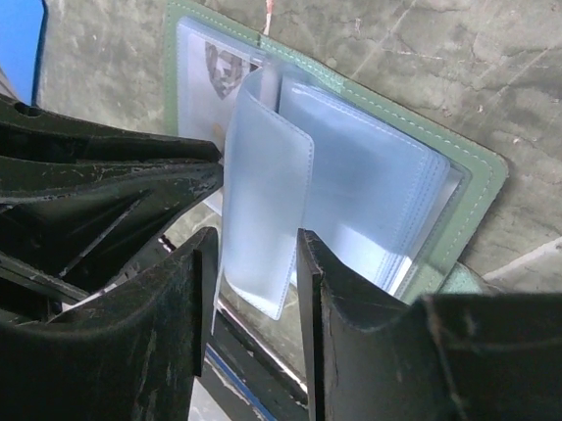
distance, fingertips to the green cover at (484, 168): 8 cm
